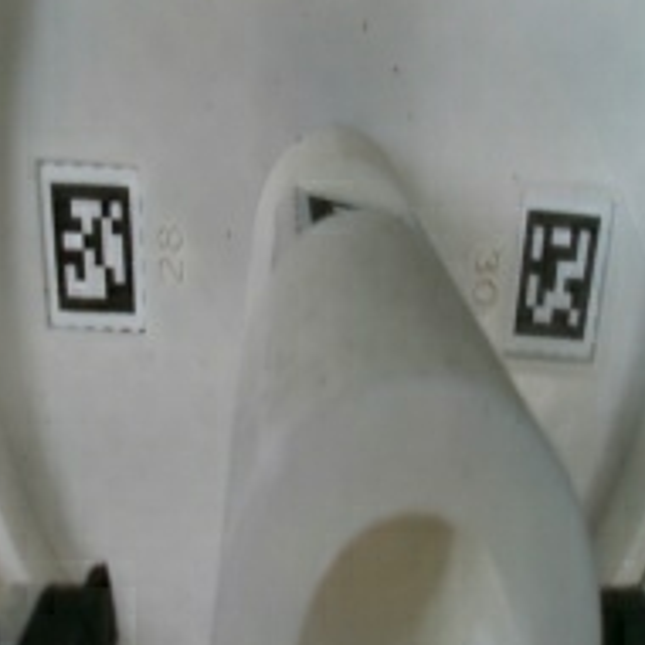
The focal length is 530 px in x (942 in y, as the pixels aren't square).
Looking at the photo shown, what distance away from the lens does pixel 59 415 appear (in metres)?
0.15

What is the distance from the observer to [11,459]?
5.77 inches

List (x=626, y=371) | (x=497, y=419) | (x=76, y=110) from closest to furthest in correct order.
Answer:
(x=497, y=419) → (x=76, y=110) → (x=626, y=371)

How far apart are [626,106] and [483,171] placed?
0.04m

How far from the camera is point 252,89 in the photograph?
0.14 m

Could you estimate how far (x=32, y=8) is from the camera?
0.13 metres

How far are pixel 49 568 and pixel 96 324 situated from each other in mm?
44

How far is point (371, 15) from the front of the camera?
0.440 feet

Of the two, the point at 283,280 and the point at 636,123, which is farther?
the point at 636,123

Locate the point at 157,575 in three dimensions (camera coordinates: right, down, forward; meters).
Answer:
(-0.050, 0.043, 0.160)

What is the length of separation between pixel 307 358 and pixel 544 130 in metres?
0.11

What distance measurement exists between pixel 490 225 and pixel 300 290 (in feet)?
0.29

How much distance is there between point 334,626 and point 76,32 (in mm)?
104

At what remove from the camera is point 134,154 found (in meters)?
0.14

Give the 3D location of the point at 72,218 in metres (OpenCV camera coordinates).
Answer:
(-0.065, -0.015, 0.138)

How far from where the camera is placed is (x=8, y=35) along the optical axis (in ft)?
0.42

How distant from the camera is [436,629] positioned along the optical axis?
7.3cm

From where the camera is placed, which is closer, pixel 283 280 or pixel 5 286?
pixel 283 280

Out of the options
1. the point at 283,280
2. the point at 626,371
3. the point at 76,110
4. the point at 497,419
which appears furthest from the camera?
the point at 626,371

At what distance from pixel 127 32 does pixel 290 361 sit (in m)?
0.09

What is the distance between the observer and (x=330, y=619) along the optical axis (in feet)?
0.24

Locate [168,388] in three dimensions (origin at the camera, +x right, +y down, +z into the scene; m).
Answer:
(-0.043, 0.010, 0.149)
